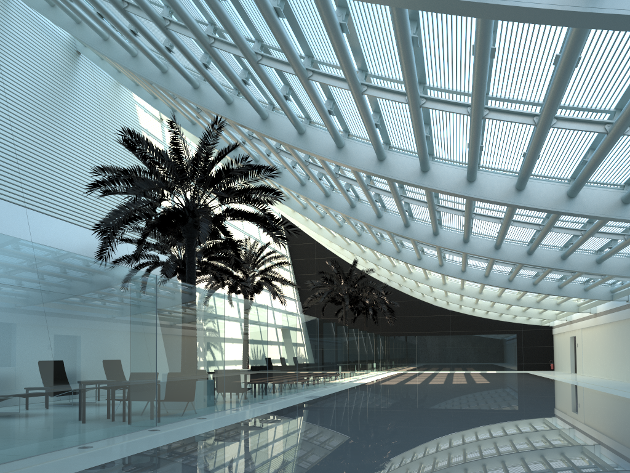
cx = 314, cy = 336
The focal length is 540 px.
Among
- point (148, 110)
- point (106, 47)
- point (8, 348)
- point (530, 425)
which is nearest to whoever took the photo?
point (8, 348)

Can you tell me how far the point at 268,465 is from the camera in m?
6.16

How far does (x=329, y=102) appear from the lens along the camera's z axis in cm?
1011

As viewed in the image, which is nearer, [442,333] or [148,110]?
[148,110]

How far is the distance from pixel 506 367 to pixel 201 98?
104 ft

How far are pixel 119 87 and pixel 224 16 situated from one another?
59.5 ft

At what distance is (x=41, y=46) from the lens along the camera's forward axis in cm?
1854

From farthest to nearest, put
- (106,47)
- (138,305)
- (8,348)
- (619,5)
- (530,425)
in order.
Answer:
(106,47), (530,425), (138,305), (8,348), (619,5)

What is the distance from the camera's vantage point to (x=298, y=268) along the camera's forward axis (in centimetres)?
4409

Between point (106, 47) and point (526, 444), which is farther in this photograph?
point (106, 47)

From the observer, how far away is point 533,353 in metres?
39.3

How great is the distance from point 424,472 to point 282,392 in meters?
10.5

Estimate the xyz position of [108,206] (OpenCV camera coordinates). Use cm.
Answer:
(-777, -488, 2019)

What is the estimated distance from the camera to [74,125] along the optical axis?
19.3 m

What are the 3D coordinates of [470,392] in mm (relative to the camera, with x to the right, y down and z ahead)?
(5240, 1865, 18020)

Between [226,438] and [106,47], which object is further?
[106,47]

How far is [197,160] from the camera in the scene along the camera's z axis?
40.7 feet

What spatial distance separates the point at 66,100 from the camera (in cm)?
1917

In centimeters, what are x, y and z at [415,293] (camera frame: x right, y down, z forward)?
(771, -329, 4109)

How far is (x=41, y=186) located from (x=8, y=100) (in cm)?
262

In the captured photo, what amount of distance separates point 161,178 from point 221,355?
4172mm

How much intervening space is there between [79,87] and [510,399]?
1885cm

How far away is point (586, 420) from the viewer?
396 inches
